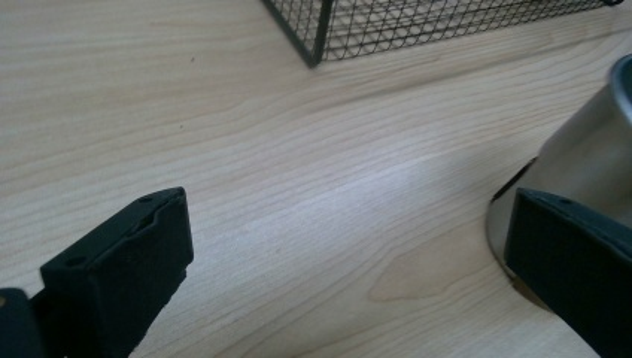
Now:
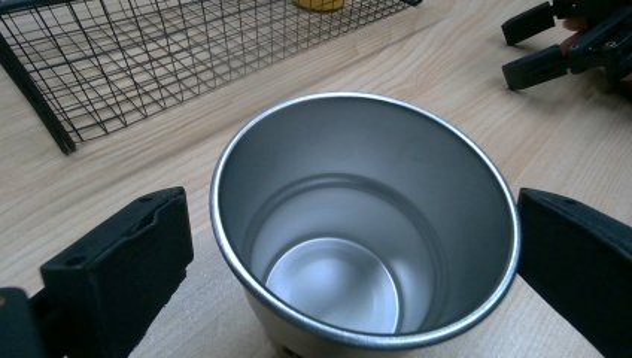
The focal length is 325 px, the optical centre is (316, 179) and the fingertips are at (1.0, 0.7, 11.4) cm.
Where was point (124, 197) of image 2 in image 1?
[360, 115]
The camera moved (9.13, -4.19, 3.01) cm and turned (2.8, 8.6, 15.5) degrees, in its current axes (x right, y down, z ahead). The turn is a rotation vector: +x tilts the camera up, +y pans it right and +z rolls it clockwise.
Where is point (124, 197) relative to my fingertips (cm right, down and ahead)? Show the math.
Match in image 1: (360, 115)
Lens distortion: small
With the camera's turn undone = (360, 115) rotated by (-2.8, -8.6, -15.5) degrees = (295, 129)
Disparity in x = 295 - 124 = 171 px
Pixels from centre = 295 - 316 = -21 px
Depth = (focal length * move right - pixels from centre * move ahead) / disparity = (325 * 9.13 - (-21) * 3.01) / 171 = (2967.25 - (-63.21)) / 171 = 3030.46 / 171 = 17.7 cm
Right of the camera = (x - centre x) * depth / focal length = (124 - 316) * 17.7 / 325 = -10.5 cm
Down from the camera = (y - centre y) * depth / focal length = (197 - 179) * 17.7 / 325 = 1.0 cm
Offset = (right, down, depth) - fingertips = (-10.5, 1.0, 17.7) - (1.0, 0.7, 11.4) = (-11.5, 0.3, 6.3) cm
Between the fingers? no
